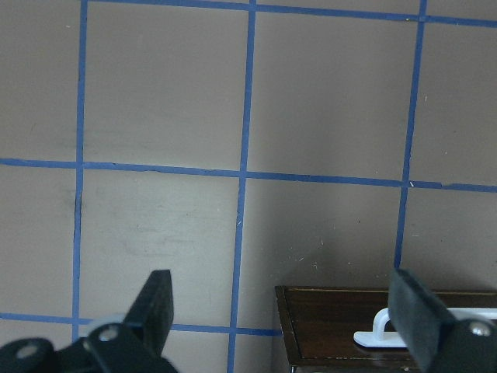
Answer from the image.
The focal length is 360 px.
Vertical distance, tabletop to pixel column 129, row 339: 17.3 inches
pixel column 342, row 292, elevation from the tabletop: 0.7 inches
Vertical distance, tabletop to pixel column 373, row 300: 1.6 inches
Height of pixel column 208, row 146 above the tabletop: 0.0 inches
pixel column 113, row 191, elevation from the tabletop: 0.0 inches
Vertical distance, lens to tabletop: 20.9 inches
